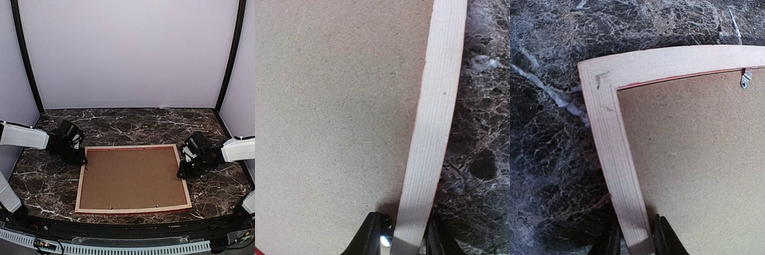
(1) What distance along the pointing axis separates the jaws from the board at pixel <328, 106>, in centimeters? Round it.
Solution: Along the tool axis, the board at pixel <328, 106> sits beyond the tool tip by 3 cm.
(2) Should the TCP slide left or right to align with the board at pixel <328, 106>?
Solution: To reach the board at pixel <328, 106>, the hand has to go left.
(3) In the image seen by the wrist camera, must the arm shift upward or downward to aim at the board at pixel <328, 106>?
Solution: The gripper, to aim squarely at the board at pixel <328, 106>, must move in the image up.
